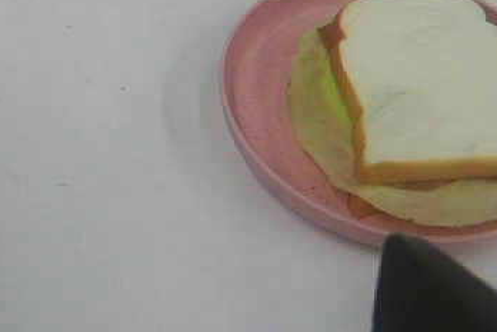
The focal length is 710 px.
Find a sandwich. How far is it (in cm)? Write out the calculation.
Pixel: (416, 110)
Edge pixels: (352, 1), (478, 222)
Apparent size = √((478 - 352)² + (222 - 1)²) = 254 px
True size ≈ 14.9 cm
Depth = focal length × true size / apparent size = 710 × 14.9 / 254 = 41.6 cm
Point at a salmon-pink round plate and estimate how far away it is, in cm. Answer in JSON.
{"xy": [260, 49], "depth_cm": 47.1}
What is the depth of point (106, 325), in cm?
36.4
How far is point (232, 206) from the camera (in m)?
0.409
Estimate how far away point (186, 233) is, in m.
0.397
